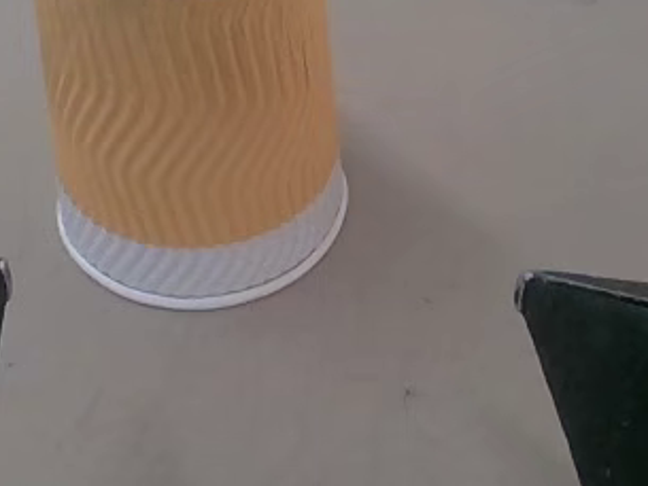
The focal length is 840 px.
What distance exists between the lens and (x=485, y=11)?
0.852 feet

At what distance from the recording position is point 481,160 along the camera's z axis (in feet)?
0.715

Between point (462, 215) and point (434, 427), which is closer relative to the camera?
point (434, 427)

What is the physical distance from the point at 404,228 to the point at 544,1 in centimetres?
10.5

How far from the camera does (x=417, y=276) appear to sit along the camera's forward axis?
19.2 cm

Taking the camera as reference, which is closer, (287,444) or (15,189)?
(287,444)

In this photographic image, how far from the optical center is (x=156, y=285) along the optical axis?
0.606 ft

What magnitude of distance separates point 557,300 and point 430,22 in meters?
0.172

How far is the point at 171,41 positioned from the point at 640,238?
0.117 m

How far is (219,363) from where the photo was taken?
0.571ft

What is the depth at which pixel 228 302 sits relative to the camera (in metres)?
0.185

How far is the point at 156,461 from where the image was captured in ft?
0.518

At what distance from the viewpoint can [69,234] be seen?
0.194m

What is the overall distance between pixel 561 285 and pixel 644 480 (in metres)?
0.024

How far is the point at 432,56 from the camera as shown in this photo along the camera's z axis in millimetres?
245

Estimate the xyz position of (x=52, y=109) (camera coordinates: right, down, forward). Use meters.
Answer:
(-0.058, -0.029, 0.174)

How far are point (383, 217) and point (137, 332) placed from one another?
0.213 feet

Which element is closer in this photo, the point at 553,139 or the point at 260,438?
the point at 260,438

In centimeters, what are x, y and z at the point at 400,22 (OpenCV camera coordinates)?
(2.2, -6.6, 25.5)

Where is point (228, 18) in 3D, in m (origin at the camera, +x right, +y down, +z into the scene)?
(-0.017, -0.041, 0.152)

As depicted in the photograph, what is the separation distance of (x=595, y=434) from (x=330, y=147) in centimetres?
11.4
